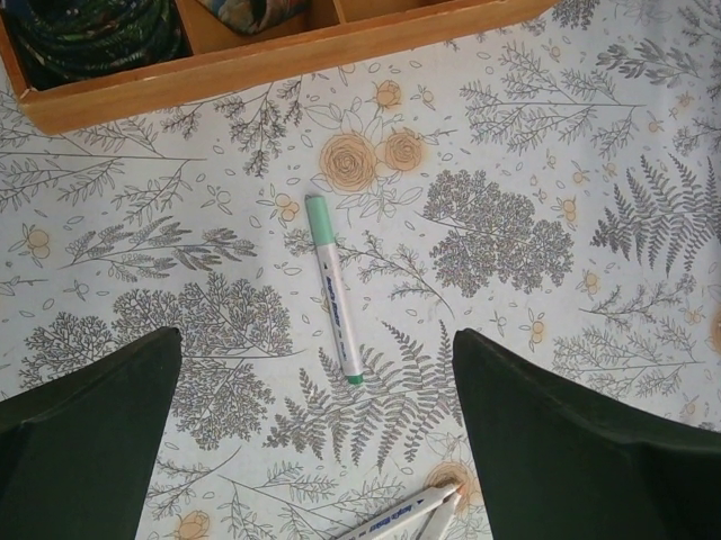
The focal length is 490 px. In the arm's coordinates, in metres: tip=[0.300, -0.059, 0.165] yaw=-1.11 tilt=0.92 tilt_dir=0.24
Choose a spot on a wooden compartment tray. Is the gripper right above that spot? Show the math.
Wooden compartment tray: pixel (347, 30)
Spot straight below the gripper: (250, 309)
Gap right in the image ≈ 0.047 m
Gap up in the image ≈ 0.158 m
Image right, in the arm's axes = (cos(yaw), sin(yaw)) = (cos(-1.11), sin(-1.11)) = (0.445, -0.896)
Image up, in the arm's axes = (-sin(yaw), cos(yaw)) = (0.896, 0.445)
Move = gap right * image right + gap up * image up = 0.047 * (0.445, -0.896) + 0.158 * (0.896, 0.445) = (0.162, 0.028) m
Goal = tip + move = (0.300, -0.059) + (0.162, 0.028) = (0.462, -0.031) m
Length of the move = sqrt(0.162^2 + 0.028^2) = 0.164 m
Lined up (within 0.02 m)? 0.164 >= 0.02, so no
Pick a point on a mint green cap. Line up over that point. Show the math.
Mint green cap: pixel (320, 225)
Spot straight below the gripper: (250, 309)
Gap right in the image ≈ 0.043 m
Gap up in the image ≈ 0.053 m
Image right, in the arm's axes = (cos(yaw), sin(yaw)) = (cos(-1.11), sin(-1.11)) = (0.445, -0.896)
Image up, in the arm's axes = (-sin(yaw), cos(yaw)) = (0.896, 0.445)
Move = gap right * image right + gap up * image up = 0.043 * (0.445, -0.896) + 0.053 * (0.896, 0.445) = (0.067, -0.015) m
Goal = tip + move = (0.300, -0.059) + (0.067, -0.015) = (0.367, -0.074) m
Length of the move = sqrt(0.067^2 + (-0.015)^2) = 0.069 m
Already lined up (within 0.02 m)? 0.069 >= 0.02, so no
